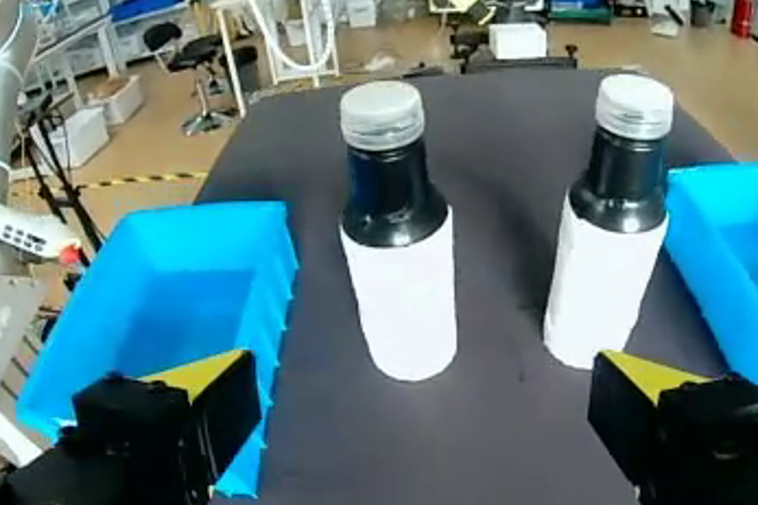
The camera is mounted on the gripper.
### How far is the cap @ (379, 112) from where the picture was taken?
Depth: 20.6 centimeters.

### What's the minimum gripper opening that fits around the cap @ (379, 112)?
roughly 3.7 centimeters

